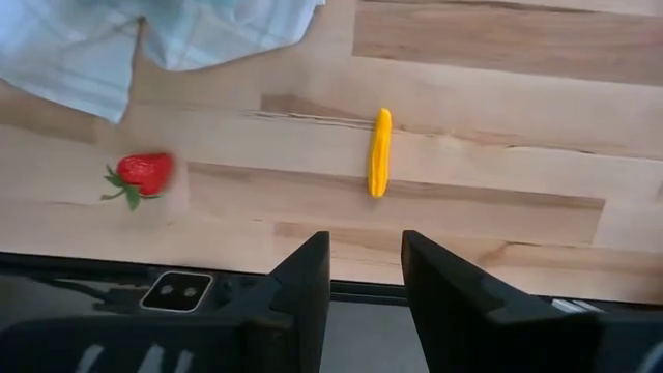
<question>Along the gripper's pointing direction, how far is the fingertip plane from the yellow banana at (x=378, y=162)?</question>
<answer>0.146 metres more.</answer>
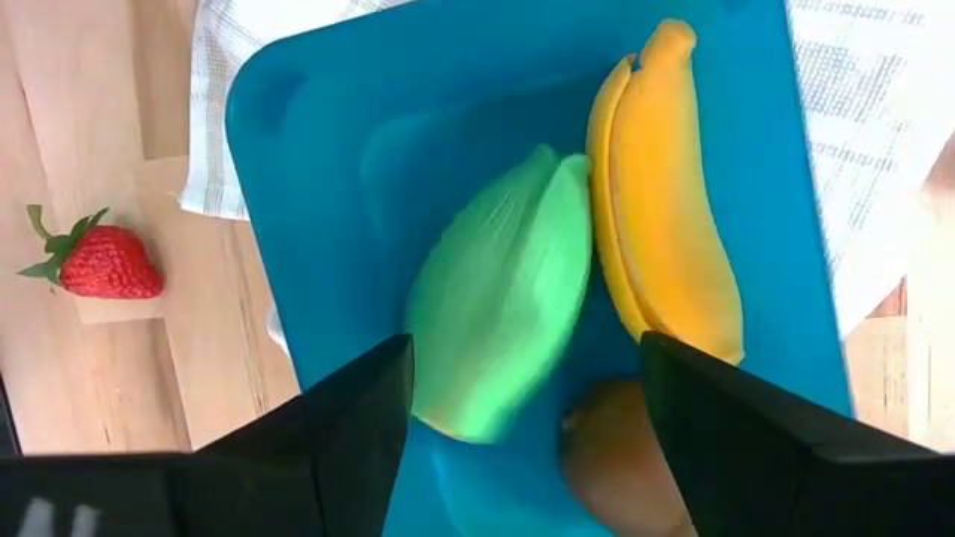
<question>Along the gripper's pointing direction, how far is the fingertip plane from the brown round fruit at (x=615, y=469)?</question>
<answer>0.020 metres more.</answer>
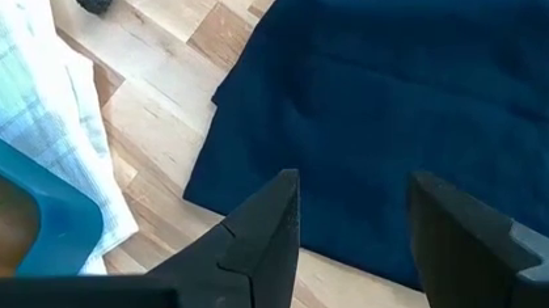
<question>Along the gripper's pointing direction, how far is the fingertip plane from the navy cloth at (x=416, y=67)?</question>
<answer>0.161 metres more.</answer>
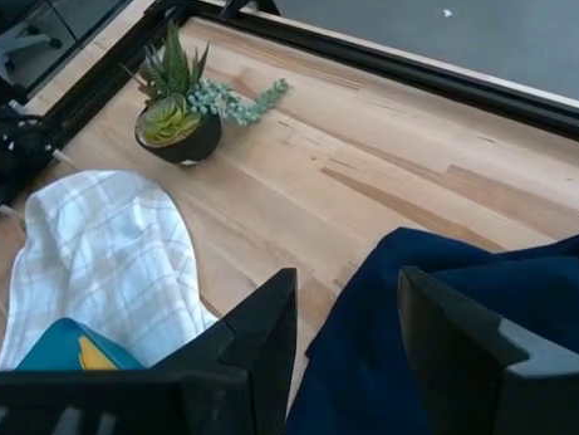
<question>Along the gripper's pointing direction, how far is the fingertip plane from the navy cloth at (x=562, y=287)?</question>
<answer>0.156 metres more.</answer>
